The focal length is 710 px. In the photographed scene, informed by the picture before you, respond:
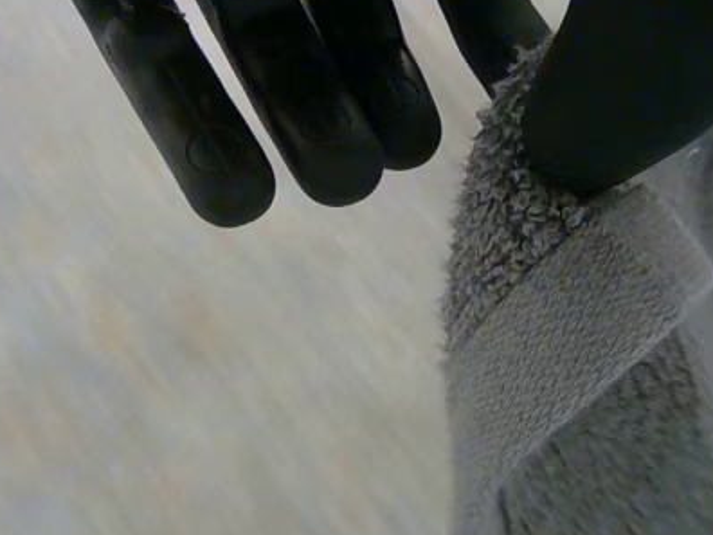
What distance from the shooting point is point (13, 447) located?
0.522 m

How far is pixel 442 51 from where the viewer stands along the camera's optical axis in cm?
60.9

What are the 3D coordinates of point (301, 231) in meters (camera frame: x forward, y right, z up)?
(0.566, -0.043, 0.029)

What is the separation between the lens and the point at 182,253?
558 millimetres

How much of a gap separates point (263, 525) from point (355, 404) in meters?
0.103

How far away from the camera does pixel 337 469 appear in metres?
0.526

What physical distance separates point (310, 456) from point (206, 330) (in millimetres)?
121

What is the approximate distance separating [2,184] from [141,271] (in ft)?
0.423

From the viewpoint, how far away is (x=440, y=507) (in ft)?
1.714

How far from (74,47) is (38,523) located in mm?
366

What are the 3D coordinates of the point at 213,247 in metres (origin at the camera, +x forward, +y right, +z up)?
(0.560, -0.110, 0.016)

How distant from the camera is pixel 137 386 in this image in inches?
21.02

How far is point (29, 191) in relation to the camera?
564 mm

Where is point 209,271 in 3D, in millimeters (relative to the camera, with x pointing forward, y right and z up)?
(556, -111, -2)

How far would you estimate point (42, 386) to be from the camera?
0.532 meters

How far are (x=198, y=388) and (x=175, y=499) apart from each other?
0.252 ft

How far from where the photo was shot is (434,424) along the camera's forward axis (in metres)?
0.537

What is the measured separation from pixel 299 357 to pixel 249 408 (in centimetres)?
5.1
